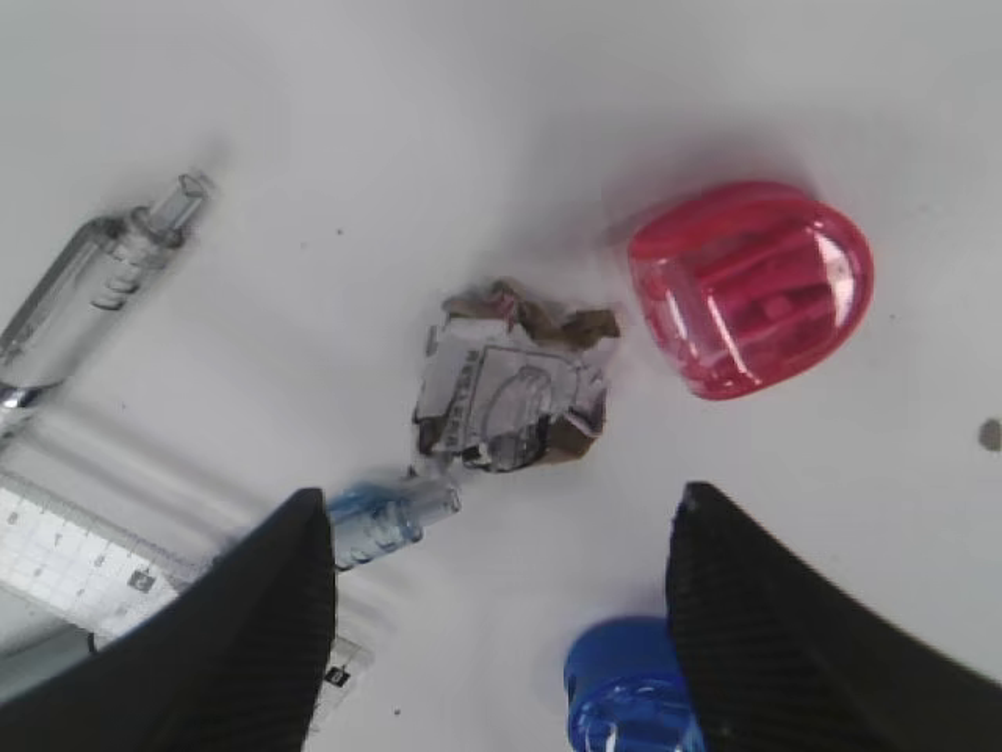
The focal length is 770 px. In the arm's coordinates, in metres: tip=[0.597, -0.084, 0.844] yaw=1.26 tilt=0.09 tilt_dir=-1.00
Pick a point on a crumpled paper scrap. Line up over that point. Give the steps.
Crumpled paper scrap: pixel (504, 395)
Spot straight below the gripper: (500, 429)
Gap right in the image ≈ 0.001 m
Gap up in the image ≈ 0.006 m
Image right, in the arm's axes = (cos(yaw), sin(yaw)) = (cos(1.26), sin(1.26)) = (0.306, 0.952)
Image up, in the arm's axes = (-sin(yaw), cos(yaw)) = (-0.952, 0.306)
Move = gap right * image right + gap up * image up = 0.001 * (0.306, 0.952) + 0.006 * (-0.952, 0.306) = (-0.005, 0.003) m
New position = tip + move = (0.597, -0.084) + (-0.005, 0.003) = (0.592, -0.081) m
Distance to move = sqrt((-0.005)^2 + 0.003^2) = 0.006 m
Lined up to begin with (within 0.02 m)? 0.006 < 0.02, so yes
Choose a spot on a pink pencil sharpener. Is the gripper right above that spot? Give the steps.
Pink pencil sharpener: pixel (752, 287)
Spot straight below the gripper: (500, 429)
Gap right in the image ≈ 0.046 m
Gap up in the image ≈ 0.022 m
Image right, in the arm's axes = (cos(yaw), sin(yaw)) = (cos(1.26), sin(1.26)) = (0.306, 0.952)
Image up, in the arm's axes = (-sin(yaw), cos(yaw)) = (-0.952, 0.306)
Move = gap right * image right + gap up * image up = 0.046 * (0.306, 0.952) + 0.022 * (-0.952, 0.306) = (-0.007, 0.051) m
New position = tip + move = (0.597, -0.084) + (-0.007, 0.051) = (0.590, -0.033) m
Distance to move = sqrt((-0.007)^2 + 0.051^2) = 0.051 m
Lined up (within 0.02 m)? 0.051 >= 0.02, so no
